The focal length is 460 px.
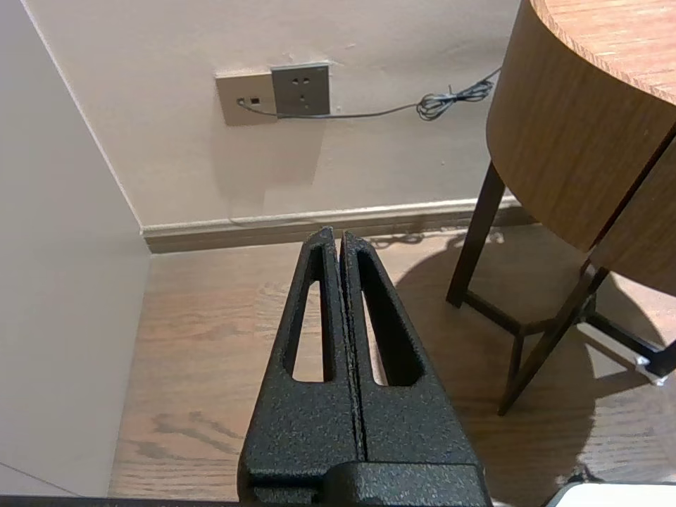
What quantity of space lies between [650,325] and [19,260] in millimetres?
957

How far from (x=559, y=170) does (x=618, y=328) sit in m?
0.49

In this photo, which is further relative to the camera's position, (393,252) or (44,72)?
(393,252)

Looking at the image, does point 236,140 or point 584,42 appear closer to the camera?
point 584,42

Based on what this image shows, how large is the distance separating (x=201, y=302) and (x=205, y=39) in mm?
457

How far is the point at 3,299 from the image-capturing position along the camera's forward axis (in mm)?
469

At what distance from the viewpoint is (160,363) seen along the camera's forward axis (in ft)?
2.53

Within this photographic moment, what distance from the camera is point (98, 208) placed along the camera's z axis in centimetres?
70.7

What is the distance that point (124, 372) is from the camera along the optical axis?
0.74 m

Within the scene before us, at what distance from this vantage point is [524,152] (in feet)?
1.44

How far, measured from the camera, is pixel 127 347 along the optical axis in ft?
2.50

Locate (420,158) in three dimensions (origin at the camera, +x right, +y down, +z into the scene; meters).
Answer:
(0.143, -0.168, 0.831)

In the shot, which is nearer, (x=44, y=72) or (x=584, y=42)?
(x=584, y=42)

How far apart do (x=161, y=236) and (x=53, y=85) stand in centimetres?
35.4

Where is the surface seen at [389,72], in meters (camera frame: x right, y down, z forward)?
(0.073, -0.268, 0.696)

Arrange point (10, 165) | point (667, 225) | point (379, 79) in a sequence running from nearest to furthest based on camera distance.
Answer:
point (667, 225)
point (10, 165)
point (379, 79)

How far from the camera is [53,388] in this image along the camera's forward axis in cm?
54.5

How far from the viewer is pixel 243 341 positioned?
2.636 ft

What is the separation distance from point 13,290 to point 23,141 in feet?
0.60

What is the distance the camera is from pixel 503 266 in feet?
2.98

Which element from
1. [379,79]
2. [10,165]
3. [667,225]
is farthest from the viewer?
[379,79]

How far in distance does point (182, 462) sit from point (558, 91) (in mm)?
666

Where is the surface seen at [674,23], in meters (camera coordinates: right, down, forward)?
(0.266, -0.183, 0.394)
